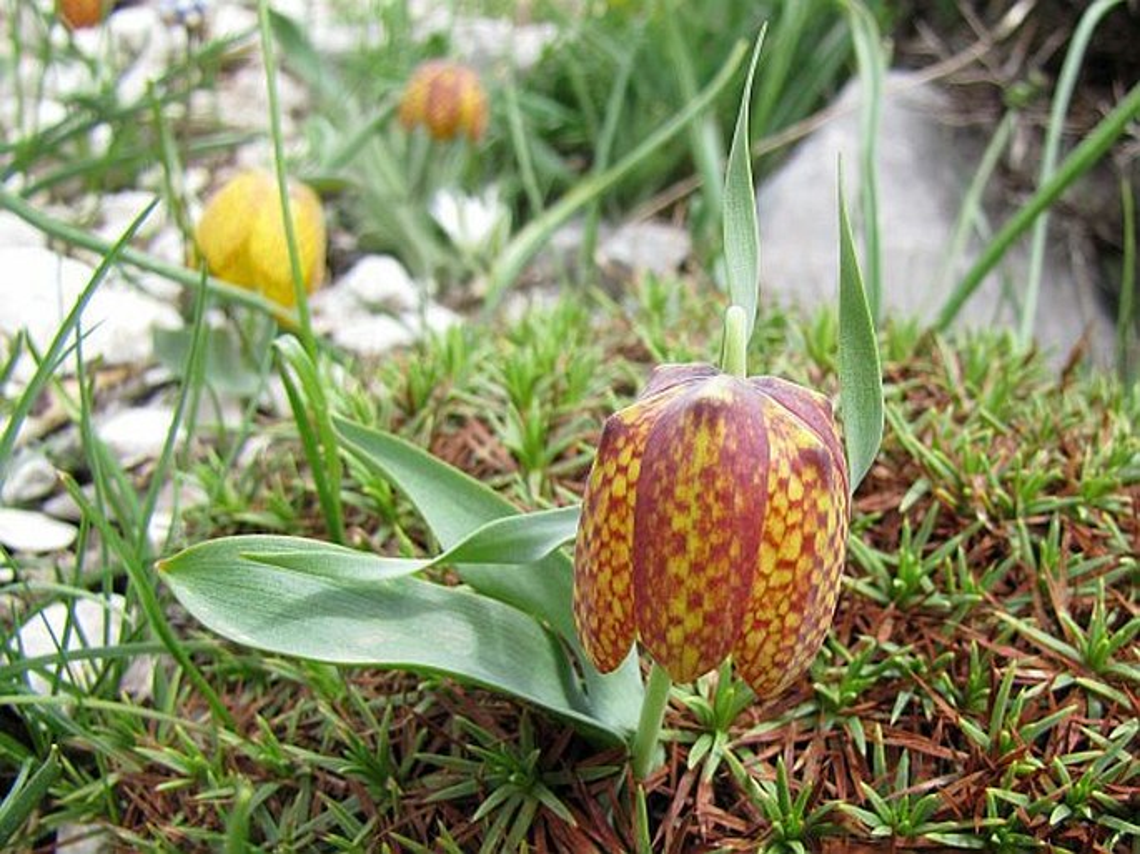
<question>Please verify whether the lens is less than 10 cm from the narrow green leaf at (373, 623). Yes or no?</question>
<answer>No.</answer>
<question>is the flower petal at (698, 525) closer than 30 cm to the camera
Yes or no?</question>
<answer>Yes.</answer>
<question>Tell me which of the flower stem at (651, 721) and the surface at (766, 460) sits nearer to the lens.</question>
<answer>The surface at (766, 460).</answer>
